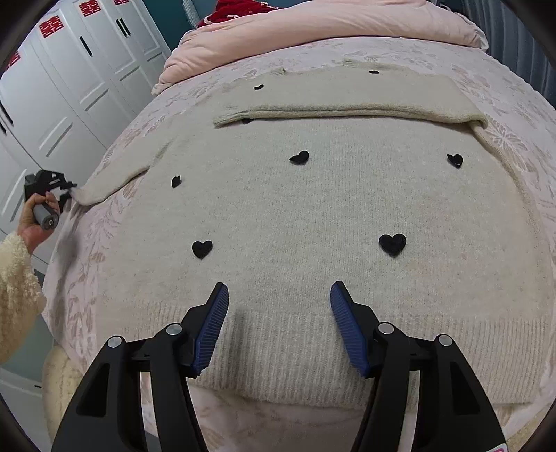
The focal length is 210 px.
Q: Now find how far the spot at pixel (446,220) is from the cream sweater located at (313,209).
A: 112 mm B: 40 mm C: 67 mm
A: A
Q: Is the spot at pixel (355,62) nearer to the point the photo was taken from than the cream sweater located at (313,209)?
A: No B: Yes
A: A
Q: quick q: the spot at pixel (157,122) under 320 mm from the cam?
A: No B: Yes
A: A
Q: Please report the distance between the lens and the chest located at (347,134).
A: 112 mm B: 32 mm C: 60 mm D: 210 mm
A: D
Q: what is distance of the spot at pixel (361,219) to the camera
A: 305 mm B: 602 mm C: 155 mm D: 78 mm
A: C
